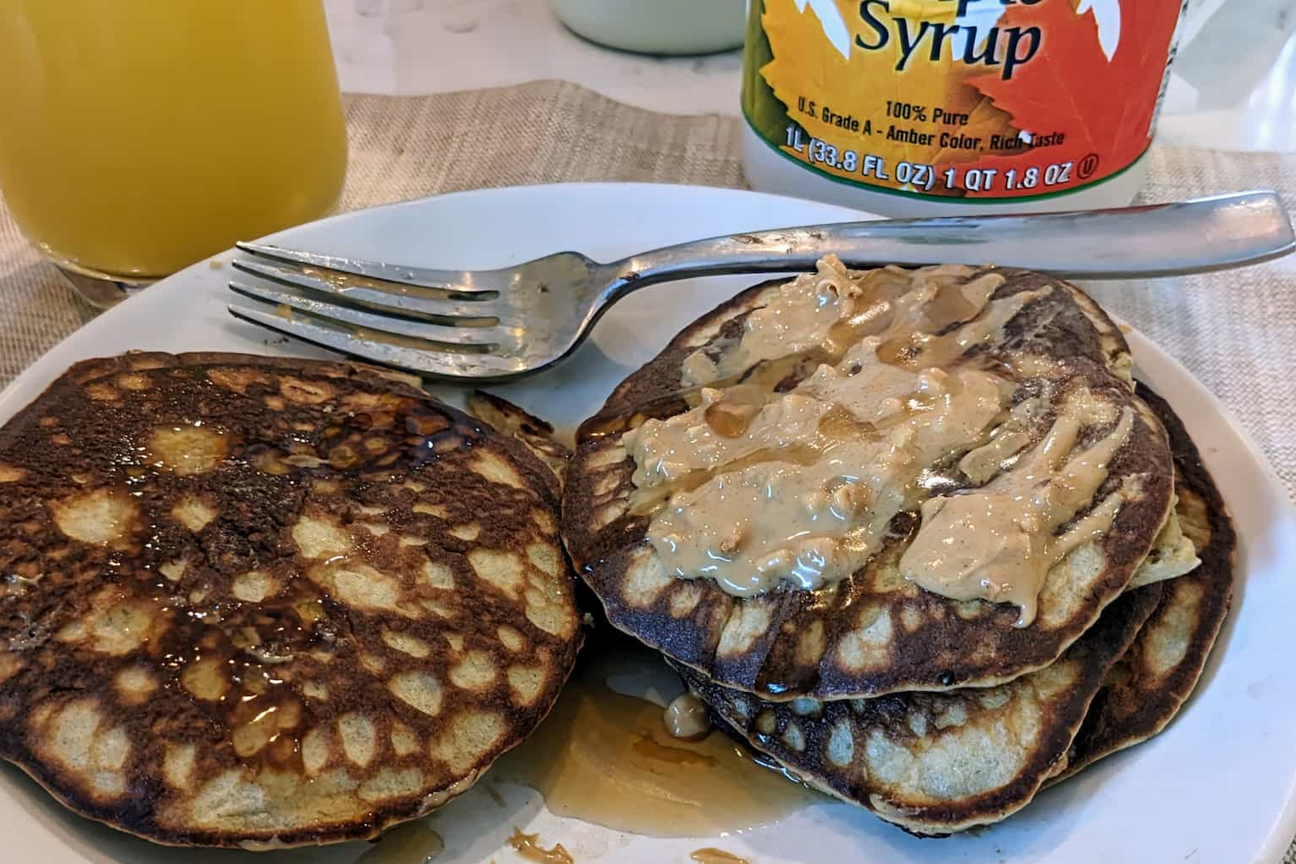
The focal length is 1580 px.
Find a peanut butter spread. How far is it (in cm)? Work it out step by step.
Location: (870, 442)
Edges: (627, 448), (1124, 435)
Apparent span = √((1124 − 627)² + (448 − 435)²) = 497 px
Real span ≈ 8.3 cm
Depth = focal length × real span ÷ apparent span = 1580 × 8.3 ÷ 497 = 26.4 cm
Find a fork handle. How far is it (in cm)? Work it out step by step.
Location: (1004, 242)
Edges: (614, 268), (1291, 231)
Apparent span = √((1291 − 614)² + (268 − 231)²) = 678 px
Real span ≈ 13.3 cm
Depth = focal length × real span ÷ apparent span = 1580 × 13.3 ÷ 678 = 31.0 cm
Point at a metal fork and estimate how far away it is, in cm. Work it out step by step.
Location: (586, 287)
Edges: (238, 313), (1288, 218)
Apparent span = √((1288 − 238)² + (313 − 218)²) = 1054 px
Real span ≈ 21.8 cm
Depth = focal length × real span ÷ apparent span = 1580 × 21.8 ÷ 1054 = 32.7 cm
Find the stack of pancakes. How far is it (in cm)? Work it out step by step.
Location: (876, 610)
Edges: (579, 448), (1220, 621)
Apparent span = √((1220 − 579)² + (621 − 448)²) = 664 px
Real span ≈ 10.7 cm
Depth = focal length × real span ÷ apparent span = 1580 × 10.7 ÷ 664 = 25.5 cm
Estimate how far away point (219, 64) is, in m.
0.338
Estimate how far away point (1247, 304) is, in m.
0.388
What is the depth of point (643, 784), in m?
0.265
